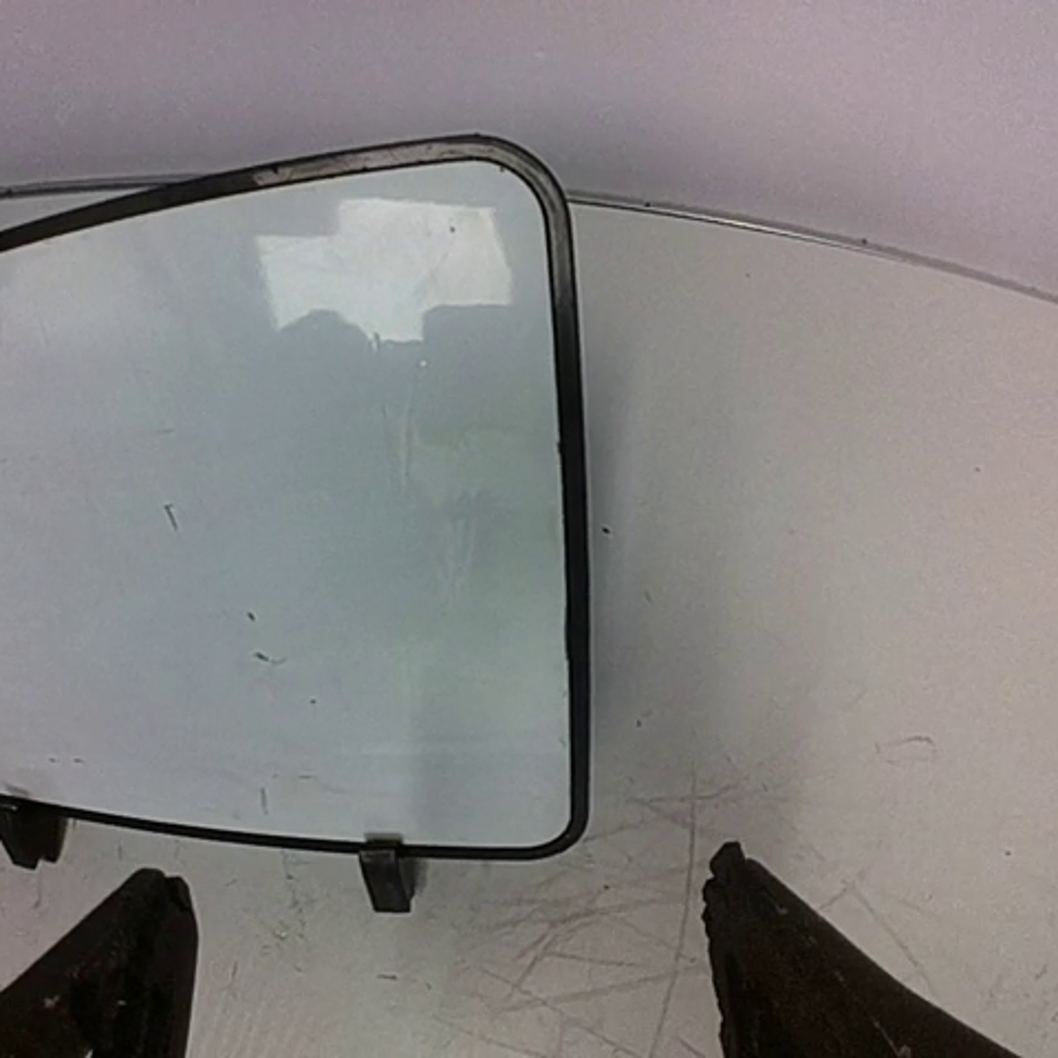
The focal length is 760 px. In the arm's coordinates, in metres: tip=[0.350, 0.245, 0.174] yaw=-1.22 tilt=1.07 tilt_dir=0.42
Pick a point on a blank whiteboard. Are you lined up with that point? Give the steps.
Blank whiteboard: pixel (186, 483)
Spot straight below the gripper: (519, 958)
Offset right in the picture ≈ -0.074 m
Offset up in the picture ≈ 0.109 m
Picture right, in the arm's axes = (cos(yaw), sin(yaw)) = (cos(-1.22), sin(-1.22)) = (0.344, -0.939)
Picture up, in the arm's axes = (-sin(yaw), cos(yaw)) = (0.939, 0.344)
Move = offset right × picture right + offset up × picture up = -0.074 × (0.344, -0.939) + 0.109 × (0.939, 0.344) = (0.077, 0.107) m
Goal = tip + move = (0.350, 0.245) + (0.077, 0.107) = (0.427, 0.352) m
Distance to move = √(0.077² + 0.107²) = 0.132 m
Lined up (within 0.02 m)? 0.132 ≥ 0.02, so no
